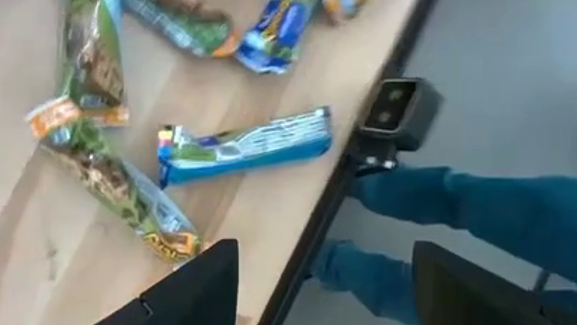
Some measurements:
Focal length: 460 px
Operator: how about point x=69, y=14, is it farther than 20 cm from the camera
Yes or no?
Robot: yes
